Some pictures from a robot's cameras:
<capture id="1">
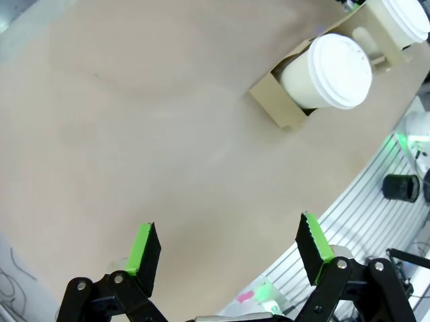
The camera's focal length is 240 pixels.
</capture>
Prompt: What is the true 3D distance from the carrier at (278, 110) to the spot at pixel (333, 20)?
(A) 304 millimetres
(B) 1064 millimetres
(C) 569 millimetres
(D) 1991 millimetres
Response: A

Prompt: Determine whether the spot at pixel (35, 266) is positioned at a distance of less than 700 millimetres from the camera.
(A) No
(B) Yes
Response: B

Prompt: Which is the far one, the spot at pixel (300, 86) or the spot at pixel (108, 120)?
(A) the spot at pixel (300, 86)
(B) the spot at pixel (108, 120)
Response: B

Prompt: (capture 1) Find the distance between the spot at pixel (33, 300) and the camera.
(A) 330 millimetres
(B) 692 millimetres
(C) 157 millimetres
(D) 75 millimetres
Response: A

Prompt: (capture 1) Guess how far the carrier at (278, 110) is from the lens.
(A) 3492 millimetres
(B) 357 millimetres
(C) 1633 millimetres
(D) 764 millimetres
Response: B

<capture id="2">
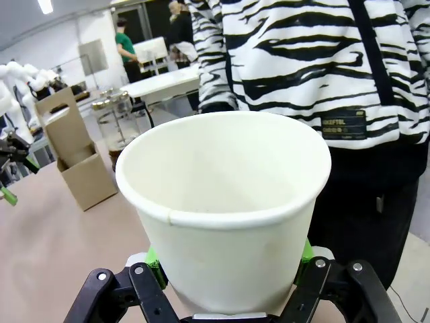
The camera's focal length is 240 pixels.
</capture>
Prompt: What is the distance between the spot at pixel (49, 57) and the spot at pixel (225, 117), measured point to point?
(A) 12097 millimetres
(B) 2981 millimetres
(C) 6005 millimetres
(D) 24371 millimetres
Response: C

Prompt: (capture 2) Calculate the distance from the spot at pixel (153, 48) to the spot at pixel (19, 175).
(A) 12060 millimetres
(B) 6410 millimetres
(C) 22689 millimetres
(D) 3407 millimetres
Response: D

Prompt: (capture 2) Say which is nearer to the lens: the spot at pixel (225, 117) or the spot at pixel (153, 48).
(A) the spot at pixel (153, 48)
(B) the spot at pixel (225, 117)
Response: B

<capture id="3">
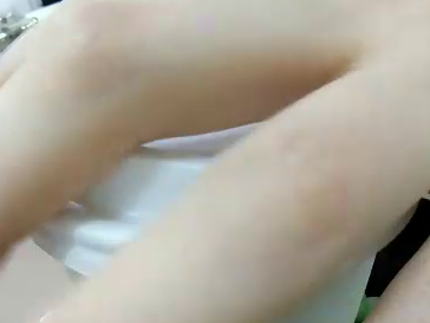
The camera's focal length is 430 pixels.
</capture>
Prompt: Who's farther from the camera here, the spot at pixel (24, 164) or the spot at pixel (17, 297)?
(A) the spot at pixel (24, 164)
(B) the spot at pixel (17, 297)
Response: B

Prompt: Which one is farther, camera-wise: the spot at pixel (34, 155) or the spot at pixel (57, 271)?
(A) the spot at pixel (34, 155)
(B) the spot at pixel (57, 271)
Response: B

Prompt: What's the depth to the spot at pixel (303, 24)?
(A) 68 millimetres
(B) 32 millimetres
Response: A

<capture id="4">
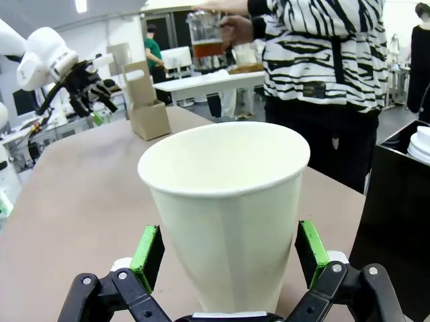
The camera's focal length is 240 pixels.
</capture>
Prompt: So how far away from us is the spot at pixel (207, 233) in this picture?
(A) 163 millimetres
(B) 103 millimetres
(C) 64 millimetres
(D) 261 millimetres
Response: B

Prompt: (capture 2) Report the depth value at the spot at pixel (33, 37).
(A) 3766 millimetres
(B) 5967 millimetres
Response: A

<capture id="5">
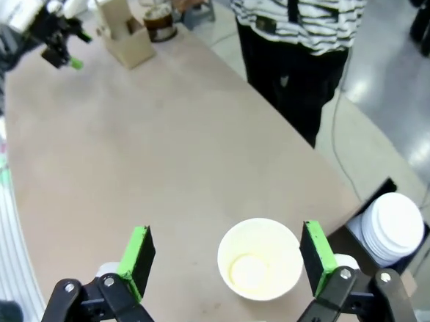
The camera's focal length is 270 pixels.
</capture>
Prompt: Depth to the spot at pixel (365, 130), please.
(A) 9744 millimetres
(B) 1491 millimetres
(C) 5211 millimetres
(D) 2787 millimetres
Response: B

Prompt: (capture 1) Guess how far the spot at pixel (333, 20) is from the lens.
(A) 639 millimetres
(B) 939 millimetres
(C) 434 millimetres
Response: C

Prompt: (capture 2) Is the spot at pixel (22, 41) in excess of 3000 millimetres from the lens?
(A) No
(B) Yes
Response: B

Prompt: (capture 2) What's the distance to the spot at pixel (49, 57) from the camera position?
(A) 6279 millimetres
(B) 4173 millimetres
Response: B

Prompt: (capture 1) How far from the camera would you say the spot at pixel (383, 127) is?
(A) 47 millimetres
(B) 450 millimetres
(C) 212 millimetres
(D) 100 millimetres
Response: B

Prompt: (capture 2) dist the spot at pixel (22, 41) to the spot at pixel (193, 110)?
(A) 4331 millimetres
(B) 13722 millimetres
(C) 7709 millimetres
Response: A

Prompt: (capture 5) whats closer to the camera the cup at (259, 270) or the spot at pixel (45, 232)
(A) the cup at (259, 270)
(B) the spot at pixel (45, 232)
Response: A

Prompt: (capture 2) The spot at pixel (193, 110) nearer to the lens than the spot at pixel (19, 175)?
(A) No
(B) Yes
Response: A

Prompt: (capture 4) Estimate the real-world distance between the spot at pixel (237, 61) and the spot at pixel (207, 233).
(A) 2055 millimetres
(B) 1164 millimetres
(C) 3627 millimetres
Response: C

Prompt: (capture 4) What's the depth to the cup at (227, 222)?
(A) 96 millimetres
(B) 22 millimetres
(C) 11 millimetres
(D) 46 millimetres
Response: A

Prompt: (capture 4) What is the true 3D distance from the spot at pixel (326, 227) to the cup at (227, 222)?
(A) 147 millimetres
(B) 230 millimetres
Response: B

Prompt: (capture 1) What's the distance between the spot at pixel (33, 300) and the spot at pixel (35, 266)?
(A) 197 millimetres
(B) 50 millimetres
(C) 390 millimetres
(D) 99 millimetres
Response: D

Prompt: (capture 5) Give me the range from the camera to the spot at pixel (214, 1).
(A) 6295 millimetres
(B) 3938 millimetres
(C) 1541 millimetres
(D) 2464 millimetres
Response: D

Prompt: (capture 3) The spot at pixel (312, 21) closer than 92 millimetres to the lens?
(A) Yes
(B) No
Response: A

